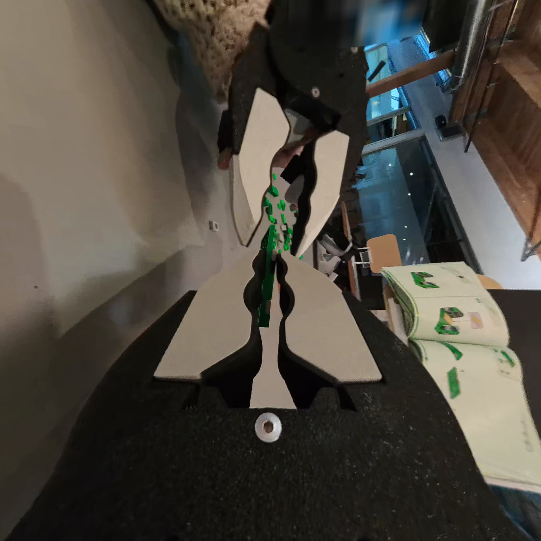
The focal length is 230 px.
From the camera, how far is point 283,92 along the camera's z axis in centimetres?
14.5

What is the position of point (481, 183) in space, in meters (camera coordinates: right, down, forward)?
(3.671, -1.523, 3.951)

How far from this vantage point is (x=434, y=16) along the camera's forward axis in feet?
12.21

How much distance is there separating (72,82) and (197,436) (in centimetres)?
16.3

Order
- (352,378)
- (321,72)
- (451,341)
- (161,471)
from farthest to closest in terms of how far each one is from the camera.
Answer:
(451,341)
(321,72)
(352,378)
(161,471)

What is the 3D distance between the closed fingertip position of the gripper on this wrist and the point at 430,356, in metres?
0.39

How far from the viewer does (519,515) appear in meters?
2.99

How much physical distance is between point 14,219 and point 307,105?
0.538ft

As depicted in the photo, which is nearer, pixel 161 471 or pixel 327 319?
pixel 161 471

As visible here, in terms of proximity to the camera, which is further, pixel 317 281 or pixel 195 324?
pixel 317 281

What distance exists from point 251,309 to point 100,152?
0.11 m

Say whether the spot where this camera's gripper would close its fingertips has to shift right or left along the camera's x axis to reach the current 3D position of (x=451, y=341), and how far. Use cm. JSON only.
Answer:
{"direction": "right", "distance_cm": 33.6}

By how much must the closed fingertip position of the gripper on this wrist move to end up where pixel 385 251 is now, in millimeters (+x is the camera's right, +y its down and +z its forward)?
(984, -153, 1802)

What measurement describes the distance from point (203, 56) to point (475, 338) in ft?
1.87

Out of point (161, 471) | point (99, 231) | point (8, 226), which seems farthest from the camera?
point (99, 231)

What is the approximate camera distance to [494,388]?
0.37 m

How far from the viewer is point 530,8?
3120 mm

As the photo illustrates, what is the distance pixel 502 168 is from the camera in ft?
12.62

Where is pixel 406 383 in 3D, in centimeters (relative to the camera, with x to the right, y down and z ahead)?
(3.7, 3.1, 6.2)

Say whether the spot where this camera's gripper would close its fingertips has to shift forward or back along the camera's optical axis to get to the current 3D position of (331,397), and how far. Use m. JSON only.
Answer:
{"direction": "back", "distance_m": 0.085}

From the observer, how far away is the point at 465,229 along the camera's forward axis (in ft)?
12.34

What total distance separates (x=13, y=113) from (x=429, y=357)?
509 mm

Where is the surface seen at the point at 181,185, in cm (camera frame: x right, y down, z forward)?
(-6.7, -6.4, 17.1)

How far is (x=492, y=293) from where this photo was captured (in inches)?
18.40

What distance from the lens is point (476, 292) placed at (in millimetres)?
450

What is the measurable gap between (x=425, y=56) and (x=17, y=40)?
6939 mm

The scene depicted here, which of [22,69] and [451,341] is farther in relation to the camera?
[451,341]
